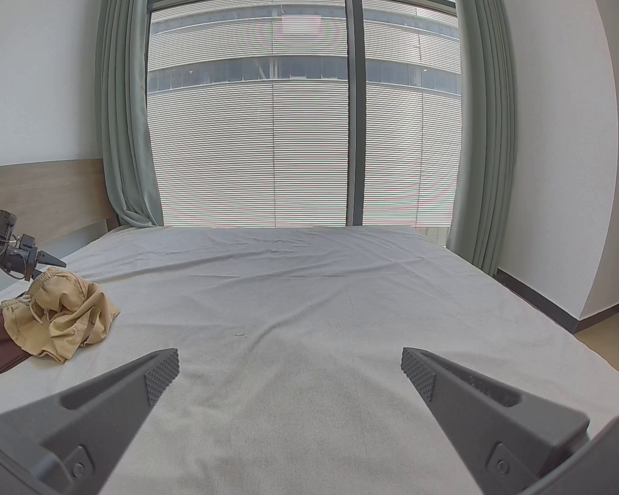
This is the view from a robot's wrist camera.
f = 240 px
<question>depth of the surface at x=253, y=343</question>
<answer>0.505 meters</answer>
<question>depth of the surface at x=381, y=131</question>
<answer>1.376 meters</answer>
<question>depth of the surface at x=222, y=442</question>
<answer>0.290 meters</answer>
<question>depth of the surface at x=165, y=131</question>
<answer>1.289 meters</answer>
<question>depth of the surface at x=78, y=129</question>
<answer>0.944 meters</answer>
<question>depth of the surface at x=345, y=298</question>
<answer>0.696 meters</answer>
